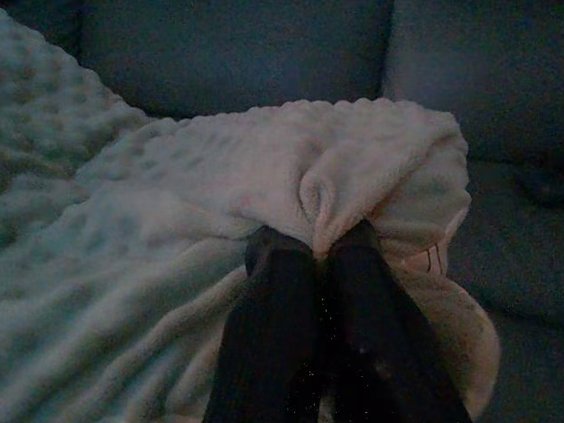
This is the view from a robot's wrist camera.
Input: Please report the distance between the lens and the spot at pixel [392, 233]. Answer in centimeters.
Output: The depth is 10.3 centimeters.
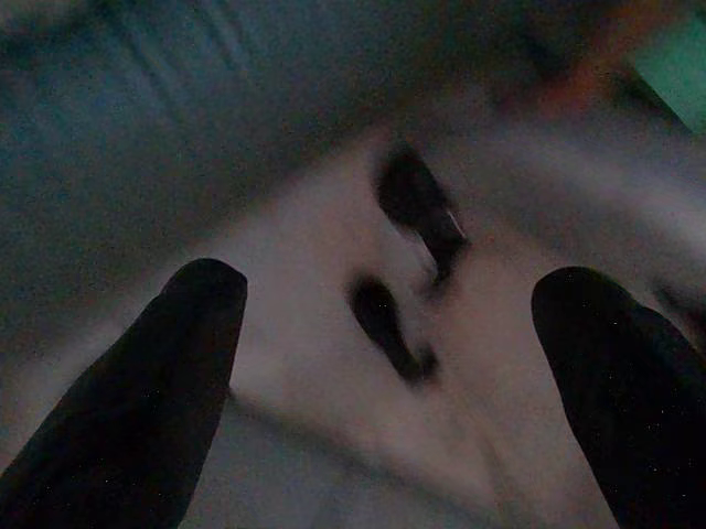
Input: Please report the distance between the lens and the spot at pixel [103, 158]. Answer in centimeters.
Output: The depth is 18.8 centimeters.
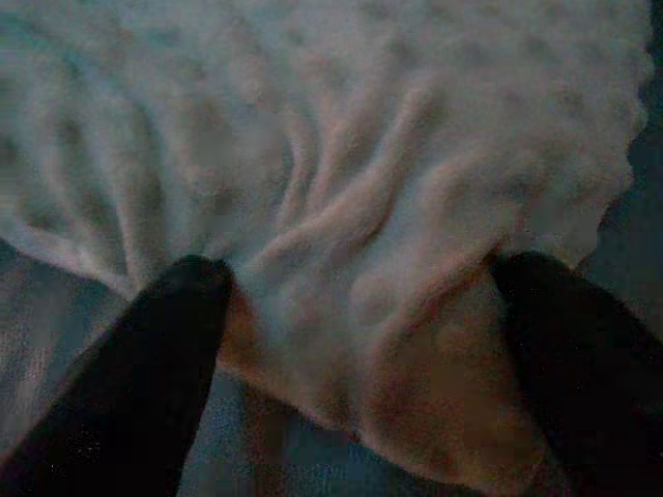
Input: Please report the distance between the lens and the spot at pixel [264, 67]. Answer in centimeters.
Output: The depth is 9.8 centimeters.
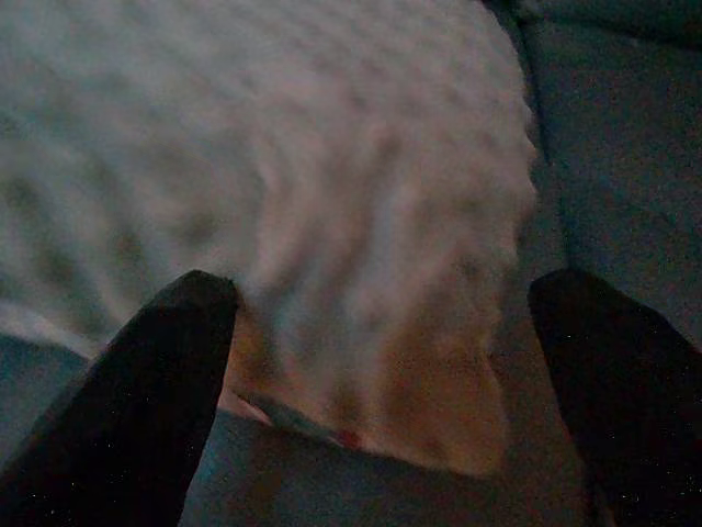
Input: Please report the distance between the lens and the spot at pixel [240, 120]. Answer in centimeters.
Output: The depth is 11.2 centimeters.
